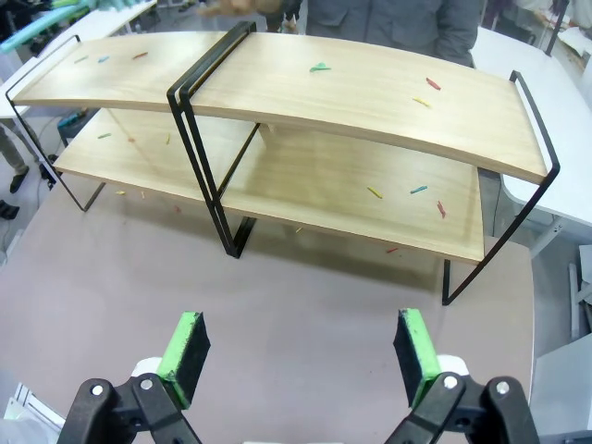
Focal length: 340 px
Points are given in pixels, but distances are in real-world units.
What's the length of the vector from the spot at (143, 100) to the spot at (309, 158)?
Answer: 27.6cm
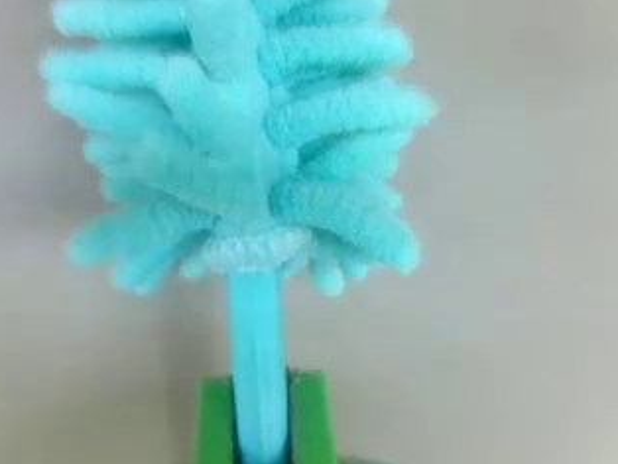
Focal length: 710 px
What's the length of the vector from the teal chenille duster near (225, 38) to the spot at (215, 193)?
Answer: 2.5cm
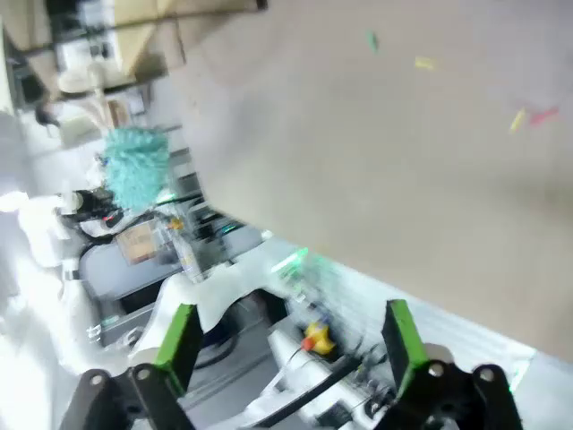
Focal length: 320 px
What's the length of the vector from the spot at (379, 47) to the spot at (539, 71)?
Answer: 17.0cm
